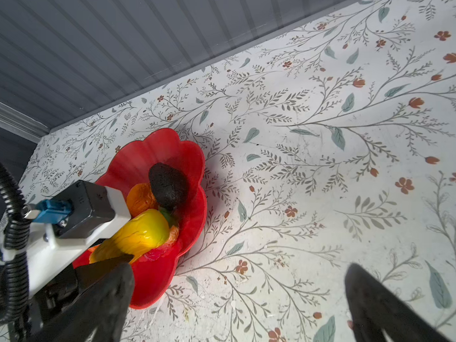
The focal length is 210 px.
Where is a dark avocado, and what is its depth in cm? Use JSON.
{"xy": [167, 179], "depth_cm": 32.0}
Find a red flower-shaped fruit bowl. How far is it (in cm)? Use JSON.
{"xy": [161, 147], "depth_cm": 37.7}
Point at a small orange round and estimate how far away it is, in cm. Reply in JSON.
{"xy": [142, 202], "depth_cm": 33.0}
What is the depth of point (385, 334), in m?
0.08
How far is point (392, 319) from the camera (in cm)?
7.0
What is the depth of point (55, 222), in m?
0.17
